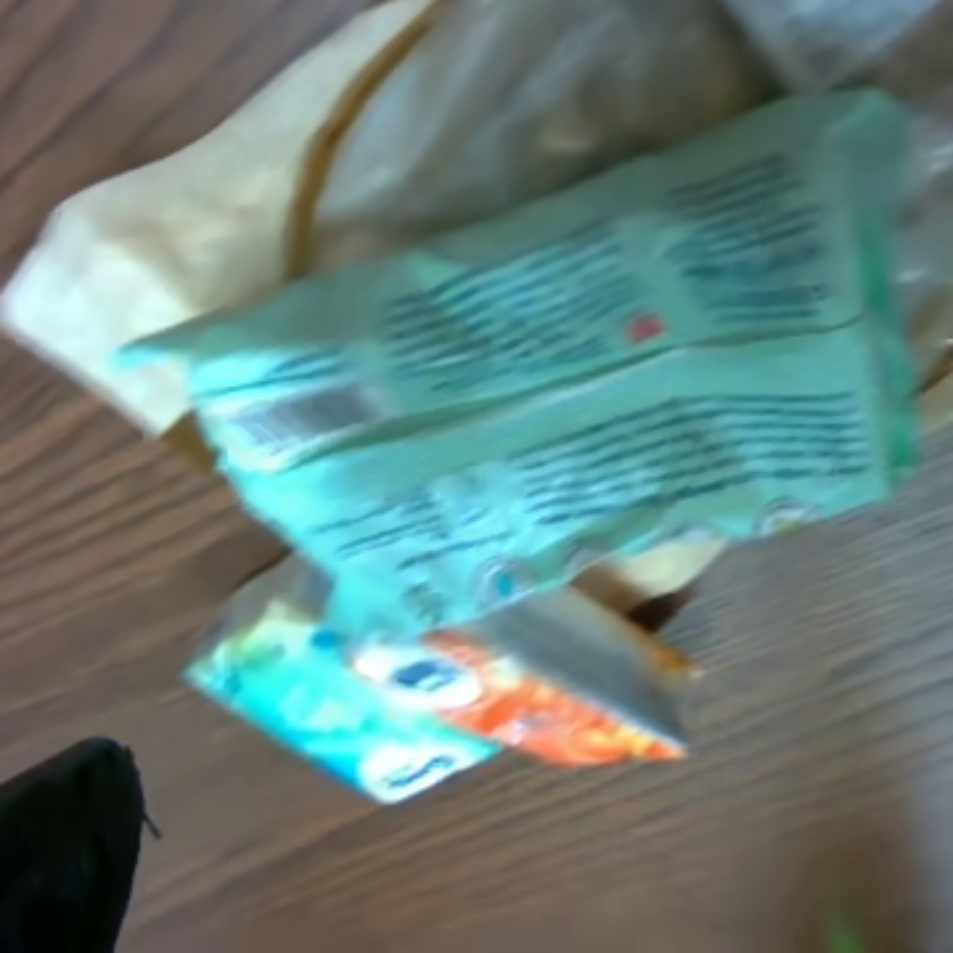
- Tell me the sideways distance I'd have to cover to line up with the pale green packet at x=599, y=382. Answer in metres.
- right by 0.006m
- If the gripper moves 0.089m in the direction it points, is it still short of the pale green packet at x=599, y=382, or not? Return a boolean.
- false
